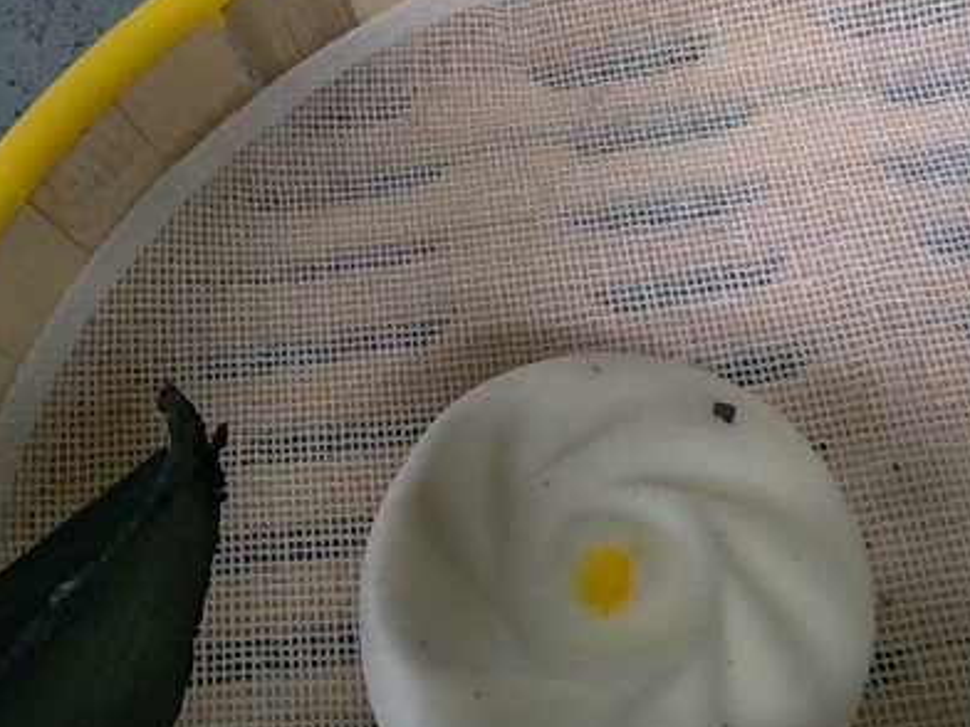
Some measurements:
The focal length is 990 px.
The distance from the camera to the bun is 0.095 meters.
